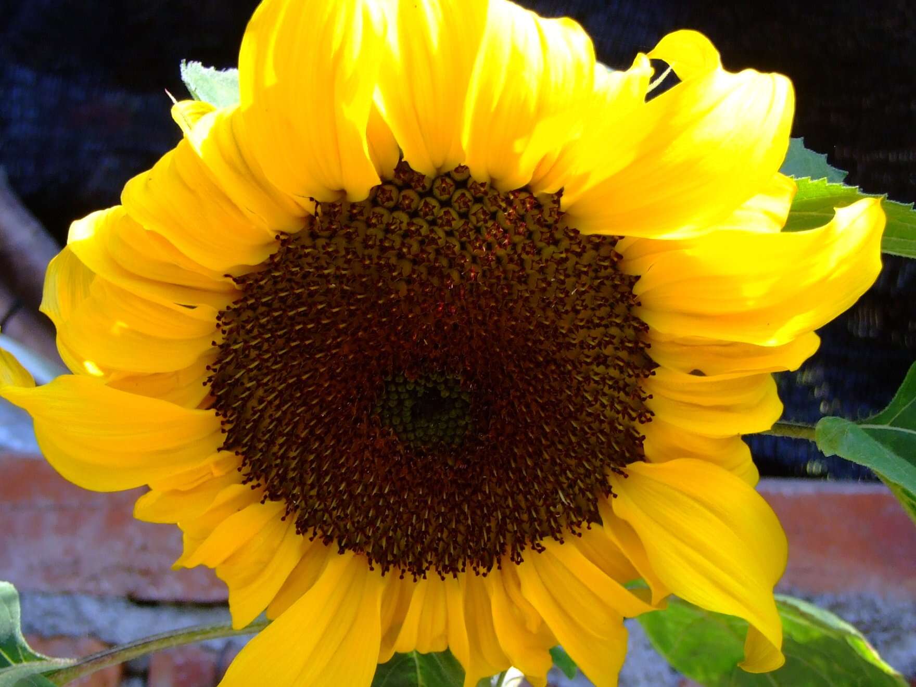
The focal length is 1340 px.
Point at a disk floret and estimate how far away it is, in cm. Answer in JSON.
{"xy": [435, 374], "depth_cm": 36.3}
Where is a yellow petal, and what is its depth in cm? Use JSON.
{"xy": [763, 280], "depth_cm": 31.2}
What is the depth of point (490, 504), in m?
0.37
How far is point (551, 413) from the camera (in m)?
0.36
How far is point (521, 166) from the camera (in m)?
0.32
